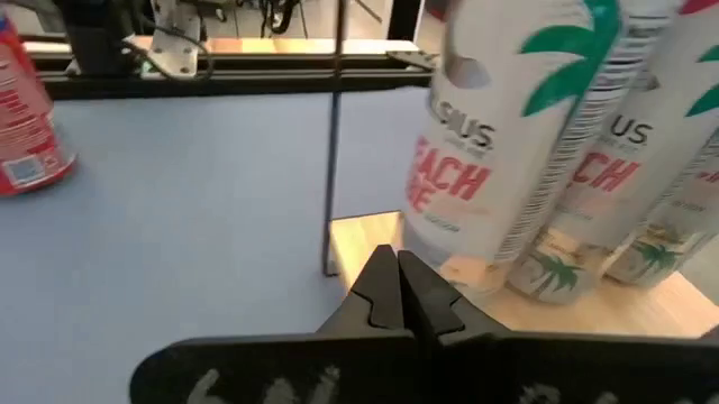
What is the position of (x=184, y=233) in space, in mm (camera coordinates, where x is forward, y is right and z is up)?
(244, -121, -20)

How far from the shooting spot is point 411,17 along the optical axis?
155.1cm

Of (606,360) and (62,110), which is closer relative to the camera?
(606,360)

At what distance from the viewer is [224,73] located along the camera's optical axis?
0.387 meters

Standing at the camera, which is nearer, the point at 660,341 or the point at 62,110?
the point at 660,341

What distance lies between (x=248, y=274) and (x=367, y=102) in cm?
25.6

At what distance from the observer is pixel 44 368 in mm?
173

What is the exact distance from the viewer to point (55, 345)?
0.596 feet

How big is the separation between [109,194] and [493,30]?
0.277 m

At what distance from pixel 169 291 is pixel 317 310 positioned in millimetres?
87

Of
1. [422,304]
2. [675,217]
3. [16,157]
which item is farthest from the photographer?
[16,157]

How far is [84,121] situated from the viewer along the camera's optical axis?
32.2 centimetres

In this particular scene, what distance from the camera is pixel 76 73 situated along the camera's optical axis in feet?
1.147

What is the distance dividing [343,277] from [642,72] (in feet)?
0.483

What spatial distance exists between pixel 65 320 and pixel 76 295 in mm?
15

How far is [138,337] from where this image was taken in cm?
19.0

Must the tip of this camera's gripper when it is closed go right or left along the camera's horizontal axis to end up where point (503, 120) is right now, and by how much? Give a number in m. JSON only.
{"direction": "right", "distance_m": 0.031}

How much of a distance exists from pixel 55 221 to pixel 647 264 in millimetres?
357

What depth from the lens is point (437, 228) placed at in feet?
0.444

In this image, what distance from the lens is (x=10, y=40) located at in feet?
0.699

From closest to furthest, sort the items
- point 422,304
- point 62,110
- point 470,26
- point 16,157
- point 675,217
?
point 422,304
point 470,26
point 675,217
point 16,157
point 62,110

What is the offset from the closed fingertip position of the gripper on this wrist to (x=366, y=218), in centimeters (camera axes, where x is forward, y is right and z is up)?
(10.7, -0.9, 1.0)

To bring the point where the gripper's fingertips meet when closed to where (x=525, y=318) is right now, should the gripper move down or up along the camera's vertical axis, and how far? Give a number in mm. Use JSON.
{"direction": "down", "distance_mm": 38}

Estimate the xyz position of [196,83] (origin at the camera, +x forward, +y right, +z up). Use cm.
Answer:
(36.9, -17.2, 12.3)

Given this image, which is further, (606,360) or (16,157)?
(16,157)

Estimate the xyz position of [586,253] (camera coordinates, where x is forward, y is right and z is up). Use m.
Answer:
(0.161, 0.099, -0.022)

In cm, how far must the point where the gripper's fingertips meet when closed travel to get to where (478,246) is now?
4.1
